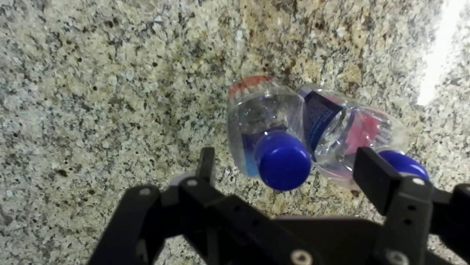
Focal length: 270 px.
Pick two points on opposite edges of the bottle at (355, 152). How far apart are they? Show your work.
Real size ≈ 6.8 cm
Edge pixels: (341, 185), (374, 109)
Apparent size = √((374 - 341)² + (185 - 109)²) = 83 px
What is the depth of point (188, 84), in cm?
31.1
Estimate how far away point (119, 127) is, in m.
0.324
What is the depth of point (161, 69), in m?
0.304
